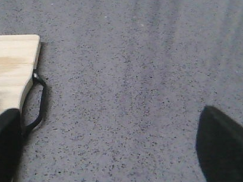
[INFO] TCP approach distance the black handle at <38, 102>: 22.7 centimeters
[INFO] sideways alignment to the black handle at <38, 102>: left 9.5 centimeters
